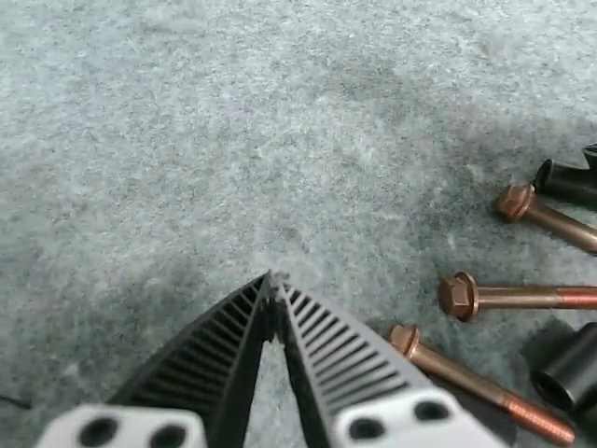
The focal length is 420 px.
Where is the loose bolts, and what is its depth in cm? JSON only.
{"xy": [511, 297], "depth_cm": 16.9}
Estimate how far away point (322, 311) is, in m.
0.111
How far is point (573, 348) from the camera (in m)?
0.158
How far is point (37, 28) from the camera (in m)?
0.257
